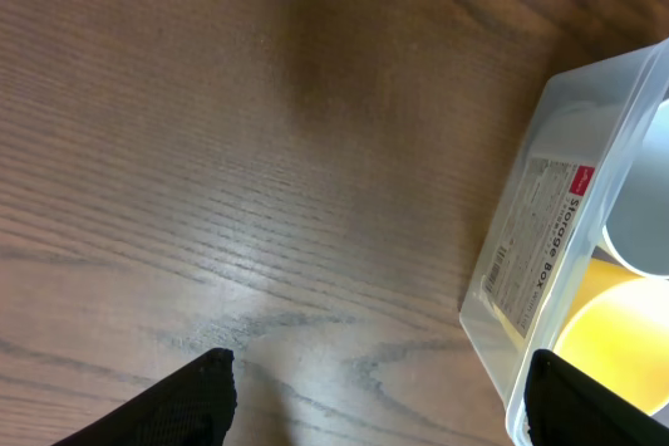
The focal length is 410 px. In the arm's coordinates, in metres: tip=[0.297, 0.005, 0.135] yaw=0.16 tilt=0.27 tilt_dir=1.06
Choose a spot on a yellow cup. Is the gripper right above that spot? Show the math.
Yellow cup: pixel (631, 332)
Where the gripper would land: (330, 223)
Gap right in the image ≈ 0.146 m
Gap up in the image ≈ -0.044 m
Image right, in the arm's axes = (cos(yaw), sin(yaw)) = (cos(0.16), sin(0.16)) = (0.987, 0.159)
Image up, in the arm's axes = (-sin(yaw), cos(yaw)) = (-0.159, 0.987)
Move = gap right × image right + gap up × image up = 0.146 × (0.987, 0.159) + (-0.044) × (-0.159, 0.987) = (0.151, -0.020) m
Goal = tip + move = (0.297, 0.005) + (0.151, -0.020) = (0.448, -0.015) m
Distance to move = √(0.151² + (-0.020)²) = 0.152 m
Lined up (within 0.02 m)? 0.152 ≥ 0.02, so no
